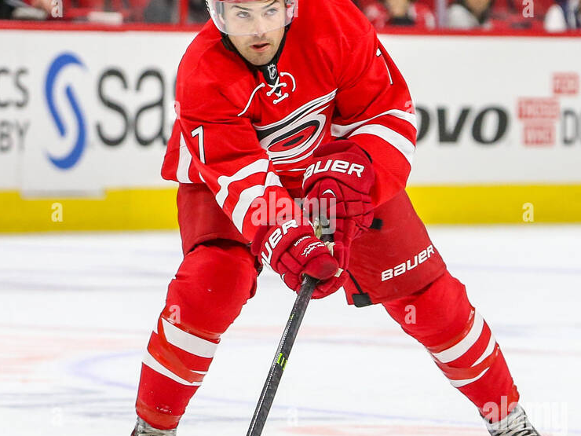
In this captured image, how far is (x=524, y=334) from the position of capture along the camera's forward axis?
1092 cm

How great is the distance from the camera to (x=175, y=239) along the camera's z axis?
1697 cm

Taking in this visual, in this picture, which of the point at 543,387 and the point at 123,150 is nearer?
the point at 543,387

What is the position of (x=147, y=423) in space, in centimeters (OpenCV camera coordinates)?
(-26, 37, 654)

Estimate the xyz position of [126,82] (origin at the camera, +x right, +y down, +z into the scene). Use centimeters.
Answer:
(-81, -67, 1777)

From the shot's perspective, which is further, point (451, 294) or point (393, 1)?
point (393, 1)

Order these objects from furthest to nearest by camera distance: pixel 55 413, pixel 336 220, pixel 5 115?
pixel 5 115 > pixel 55 413 > pixel 336 220

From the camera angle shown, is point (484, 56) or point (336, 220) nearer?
point (336, 220)

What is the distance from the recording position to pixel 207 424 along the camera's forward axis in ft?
26.3

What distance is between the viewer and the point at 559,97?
64.1 feet

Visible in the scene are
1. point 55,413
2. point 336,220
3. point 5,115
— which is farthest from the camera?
point 5,115

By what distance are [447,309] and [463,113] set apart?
12.6 meters

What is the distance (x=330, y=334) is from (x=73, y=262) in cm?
384

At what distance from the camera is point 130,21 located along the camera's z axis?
17682 mm

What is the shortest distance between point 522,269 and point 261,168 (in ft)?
27.5

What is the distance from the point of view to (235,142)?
6.34 m

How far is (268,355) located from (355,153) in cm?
360

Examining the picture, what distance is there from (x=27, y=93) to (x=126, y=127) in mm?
704

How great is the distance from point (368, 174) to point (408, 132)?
1.63 ft

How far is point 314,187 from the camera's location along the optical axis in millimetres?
6321

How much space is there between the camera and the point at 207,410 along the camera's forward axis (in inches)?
329

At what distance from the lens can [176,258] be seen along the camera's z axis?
15.2m

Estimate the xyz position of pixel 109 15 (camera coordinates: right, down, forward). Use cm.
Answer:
(-89, -99, 1760)
